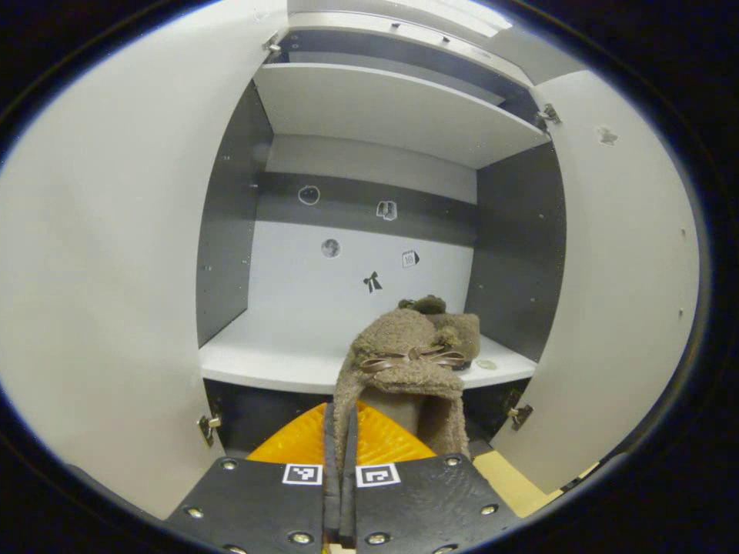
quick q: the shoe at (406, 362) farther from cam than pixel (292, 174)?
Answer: No
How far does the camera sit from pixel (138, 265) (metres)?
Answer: 0.103
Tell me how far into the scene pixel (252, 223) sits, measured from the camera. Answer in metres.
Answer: 0.419
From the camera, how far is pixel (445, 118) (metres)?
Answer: 0.334
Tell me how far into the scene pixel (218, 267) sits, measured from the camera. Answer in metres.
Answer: 0.275
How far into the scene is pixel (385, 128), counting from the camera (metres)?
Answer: 0.409
